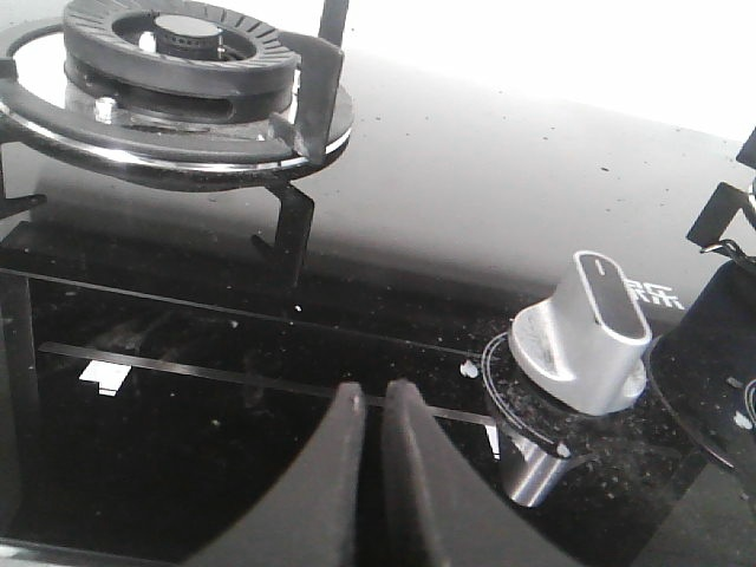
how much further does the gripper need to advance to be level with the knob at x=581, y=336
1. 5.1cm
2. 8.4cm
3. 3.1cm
1
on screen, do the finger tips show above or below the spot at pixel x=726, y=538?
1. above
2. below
1
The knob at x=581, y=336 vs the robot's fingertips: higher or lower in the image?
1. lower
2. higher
2
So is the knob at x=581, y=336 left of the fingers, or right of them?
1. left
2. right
2
